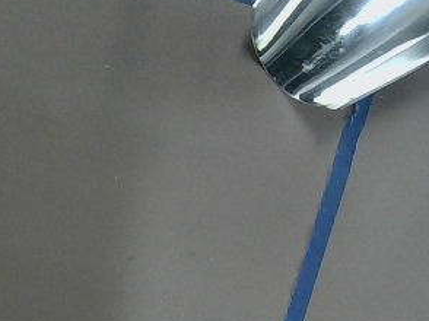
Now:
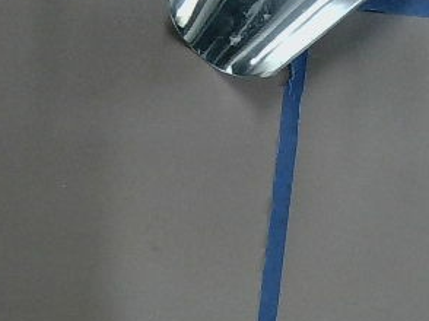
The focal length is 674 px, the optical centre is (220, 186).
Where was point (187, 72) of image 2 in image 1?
[256, 90]
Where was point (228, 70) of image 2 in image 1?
[296, 96]
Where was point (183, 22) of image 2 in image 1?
[262, 43]
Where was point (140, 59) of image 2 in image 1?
[213, 69]
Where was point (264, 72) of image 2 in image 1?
[333, 104]
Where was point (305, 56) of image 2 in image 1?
[373, 95]
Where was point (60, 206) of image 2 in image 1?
[108, 196]
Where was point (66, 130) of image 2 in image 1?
[128, 124]
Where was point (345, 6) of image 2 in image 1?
[422, 56]
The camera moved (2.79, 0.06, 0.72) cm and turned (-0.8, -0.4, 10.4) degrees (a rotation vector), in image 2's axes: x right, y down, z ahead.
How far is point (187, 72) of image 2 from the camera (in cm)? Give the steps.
In image 1: (256, 90)
Lens distortion: small
Corrected for the turn = (256, 90) rotated by (0.8, 0.4, -10.4) degrees = (242, 75)
Parallax in x = 242 − 187 = 55 px
Pixels from centre = 242 − 220 = 22 px
Depth = (focal length × move right − pixels from centre × move ahead) / parallax = (674 × 2.79 − 22 × 0.72) / 55 = (1880.46 − 15.84) / 55 = 1864.62 / 55 = 33.9 cm
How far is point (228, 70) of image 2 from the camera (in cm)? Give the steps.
In image 1: (296, 96)
Lens distortion: small
Corrected for the turn = (296, 96) rotated by (0.8, 0.4, -10.4) degrees = (283, 74)
Parallax in x = 283 − 228 = 55 px
Pixels from centre = 283 − 220 = 63 px
Depth = (focal length × move right − pixels from centre × move ahead) / parallax = (674 × 2.79 − 63 × 0.72) / 55 = (1880.46 − 45.36) / 55 = 1835.1 / 55 = 33.4 cm
